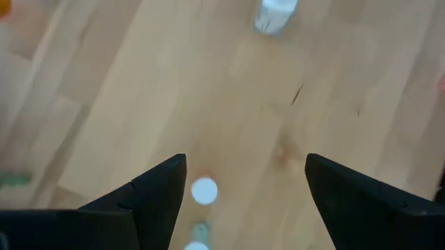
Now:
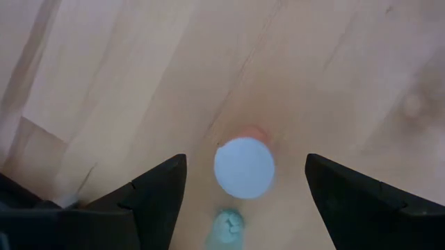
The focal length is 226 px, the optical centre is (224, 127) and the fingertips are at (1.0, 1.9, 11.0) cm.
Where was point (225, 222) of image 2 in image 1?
[198, 229]
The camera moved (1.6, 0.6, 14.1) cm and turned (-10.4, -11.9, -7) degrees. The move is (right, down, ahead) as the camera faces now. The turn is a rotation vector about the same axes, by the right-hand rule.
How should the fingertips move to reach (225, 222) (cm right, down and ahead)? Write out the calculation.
In image 1: (198, 229)
Lens distortion: small
With the camera's turn undone = (198, 229) rotated by (10.4, 11.9, 7) degrees = (236, 182)
Parallax in y = 182 - 222 = -40 px
Pixels from centre = 182 - 127 = 55 px
Depth = (focal length × move down - pixels from centre × move ahead) / parallax = (226 × 0.6 - 55 × 14.1) / (-40) = (135.6 - 775.5) / (-40) = -639.9 / (-40) = 16.0 cm
Right of the camera = (x - centre x) × depth / focal length = (225 - 224) × 16.0 / 226 = 0.1 cm
Down from the camera = (y - centre y) × depth / focal length = (222 - 127) × 16.0 / 226 = 6.7 cm
Offset = (right, down, depth) - fingertips = (0.1, 6.7, 16.0) - (1.0, 1.9, 11.0) = (-0.9, 4.8, 5.0) cm
Between the fingers? no
